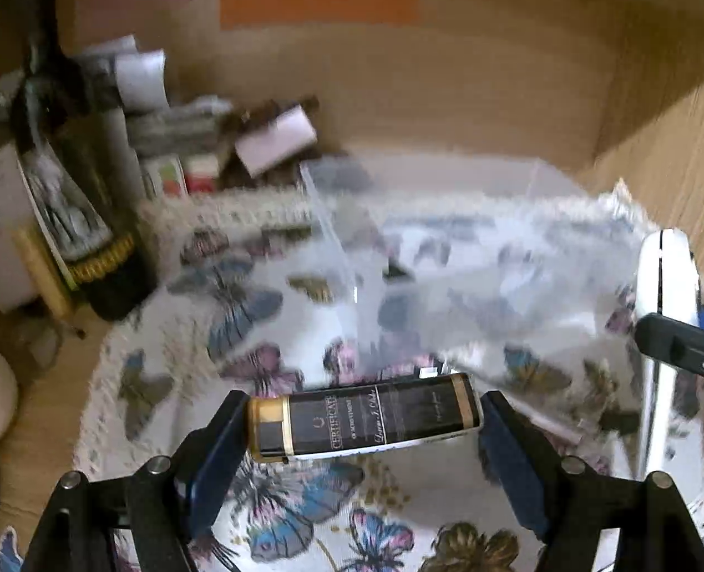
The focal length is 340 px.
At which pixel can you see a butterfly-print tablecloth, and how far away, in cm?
(366, 547), 12.6 cm

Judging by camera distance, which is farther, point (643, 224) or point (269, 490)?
point (643, 224)

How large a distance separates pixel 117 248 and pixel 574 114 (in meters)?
0.555

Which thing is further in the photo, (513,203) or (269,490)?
(513,203)

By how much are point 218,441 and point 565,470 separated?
0.092m

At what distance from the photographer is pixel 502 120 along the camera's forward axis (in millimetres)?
372

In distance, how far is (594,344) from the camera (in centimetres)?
22.3

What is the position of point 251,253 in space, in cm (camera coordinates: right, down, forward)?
(-8.5, -2.8, 27.9)

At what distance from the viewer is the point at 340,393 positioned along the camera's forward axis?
0.108m

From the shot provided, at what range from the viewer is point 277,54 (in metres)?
0.288

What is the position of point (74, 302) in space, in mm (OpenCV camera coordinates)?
(-264, 10, 242)

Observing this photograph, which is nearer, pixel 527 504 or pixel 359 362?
pixel 527 504

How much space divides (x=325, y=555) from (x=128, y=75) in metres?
0.326

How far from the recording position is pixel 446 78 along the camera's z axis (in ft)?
1.085

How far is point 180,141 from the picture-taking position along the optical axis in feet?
0.748

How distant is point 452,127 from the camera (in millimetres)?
373

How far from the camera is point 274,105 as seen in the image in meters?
0.281

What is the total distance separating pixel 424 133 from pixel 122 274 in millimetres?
351
